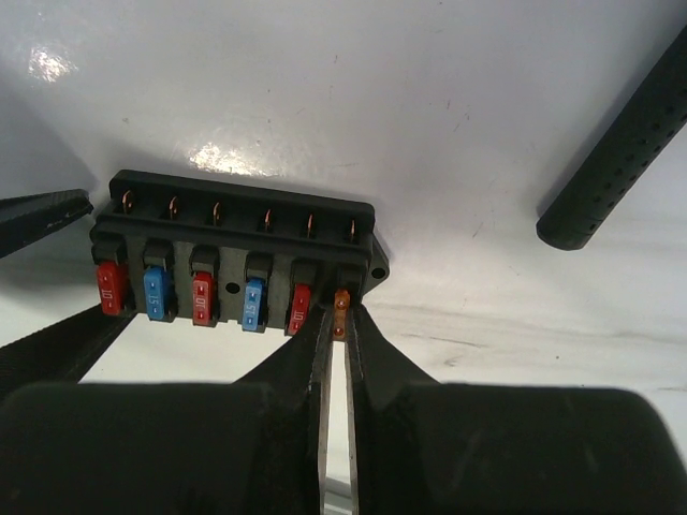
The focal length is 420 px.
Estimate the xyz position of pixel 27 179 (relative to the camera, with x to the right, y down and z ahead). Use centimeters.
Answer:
(-11.6, -2.9, 15.2)

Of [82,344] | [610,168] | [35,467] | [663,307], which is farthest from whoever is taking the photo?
[663,307]

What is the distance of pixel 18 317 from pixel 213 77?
5.91 inches

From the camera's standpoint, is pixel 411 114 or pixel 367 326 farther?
pixel 411 114

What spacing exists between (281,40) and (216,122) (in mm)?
34

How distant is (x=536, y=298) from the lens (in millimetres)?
186

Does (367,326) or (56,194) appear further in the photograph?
(56,194)

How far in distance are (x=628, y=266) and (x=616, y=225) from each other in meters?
0.024

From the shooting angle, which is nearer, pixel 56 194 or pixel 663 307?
pixel 56 194

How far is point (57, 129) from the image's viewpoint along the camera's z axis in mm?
141

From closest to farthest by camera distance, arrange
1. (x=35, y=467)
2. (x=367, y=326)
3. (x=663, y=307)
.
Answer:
(x=35, y=467)
(x=367, y=326)
(x=663, y=307)

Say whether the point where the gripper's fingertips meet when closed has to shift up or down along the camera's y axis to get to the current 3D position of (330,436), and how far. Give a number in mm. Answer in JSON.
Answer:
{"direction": "down", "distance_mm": 87}

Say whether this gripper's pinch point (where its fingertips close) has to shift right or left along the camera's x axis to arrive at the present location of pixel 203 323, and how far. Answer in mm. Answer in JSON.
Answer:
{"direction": "left", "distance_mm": 48}

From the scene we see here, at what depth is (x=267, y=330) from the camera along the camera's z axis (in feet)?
0.648

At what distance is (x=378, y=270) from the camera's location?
0.564ft

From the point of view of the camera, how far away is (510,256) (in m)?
0.172

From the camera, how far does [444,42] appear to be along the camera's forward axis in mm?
126

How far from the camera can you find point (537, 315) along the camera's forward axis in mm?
192

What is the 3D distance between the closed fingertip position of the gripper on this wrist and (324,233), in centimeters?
2.8

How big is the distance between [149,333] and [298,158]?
0.381 ft

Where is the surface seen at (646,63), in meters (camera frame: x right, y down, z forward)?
(0.093, -0.061, 0.129)

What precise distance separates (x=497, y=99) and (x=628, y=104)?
0.138 ft

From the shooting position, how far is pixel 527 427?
3.1 cm

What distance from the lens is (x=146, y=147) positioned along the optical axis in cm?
14.5

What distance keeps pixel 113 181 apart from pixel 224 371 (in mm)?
111

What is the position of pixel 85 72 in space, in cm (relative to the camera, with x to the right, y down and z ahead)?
(-8.2, -5.9, 13.0)

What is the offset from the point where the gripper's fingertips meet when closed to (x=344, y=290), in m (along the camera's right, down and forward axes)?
(0.005, -0.007, 0.002)
